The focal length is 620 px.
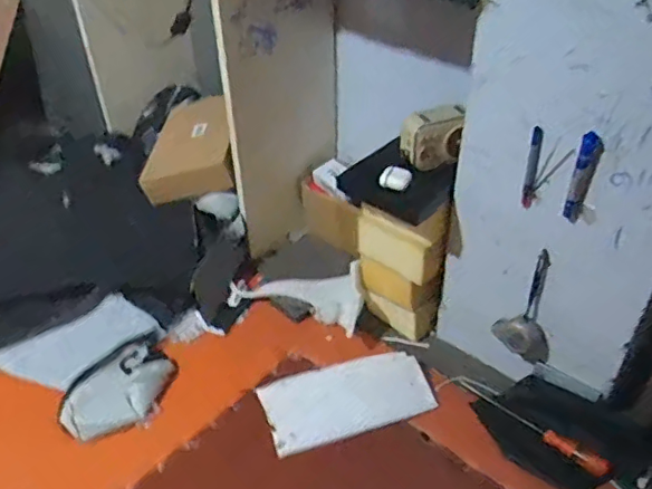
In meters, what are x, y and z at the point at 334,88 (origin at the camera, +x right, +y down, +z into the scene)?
(0.018, -0.339, 1.355)

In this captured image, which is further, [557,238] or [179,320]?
[179,320]

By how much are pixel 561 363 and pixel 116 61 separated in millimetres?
1187

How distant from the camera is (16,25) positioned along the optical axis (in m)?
1.605

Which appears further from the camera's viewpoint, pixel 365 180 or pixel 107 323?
pixel 107 323

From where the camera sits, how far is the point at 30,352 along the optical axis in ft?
3.733

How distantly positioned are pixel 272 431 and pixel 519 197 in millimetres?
559

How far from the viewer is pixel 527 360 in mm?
1108

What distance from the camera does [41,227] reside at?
1297 millimetres

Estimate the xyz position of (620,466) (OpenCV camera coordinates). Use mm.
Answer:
(500, 377, 1057)

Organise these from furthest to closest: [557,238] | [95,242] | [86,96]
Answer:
[86,96] → [95,242] → [557,238]

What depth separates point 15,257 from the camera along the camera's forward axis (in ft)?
4.182

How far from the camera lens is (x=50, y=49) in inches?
61.29

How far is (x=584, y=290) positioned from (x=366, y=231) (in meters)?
0.378

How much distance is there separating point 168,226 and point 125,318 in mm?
206

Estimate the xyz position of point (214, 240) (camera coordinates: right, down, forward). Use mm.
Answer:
(-236, -8, 1324)

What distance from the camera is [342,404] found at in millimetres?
1099

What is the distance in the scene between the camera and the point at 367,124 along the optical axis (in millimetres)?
1387

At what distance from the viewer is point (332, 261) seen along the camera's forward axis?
1.485 m

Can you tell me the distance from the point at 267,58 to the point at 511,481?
89.2 centimetres

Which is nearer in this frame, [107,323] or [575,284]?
[575,284]

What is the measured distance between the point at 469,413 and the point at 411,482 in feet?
0.541

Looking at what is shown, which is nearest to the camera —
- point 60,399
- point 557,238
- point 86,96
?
point 557,238
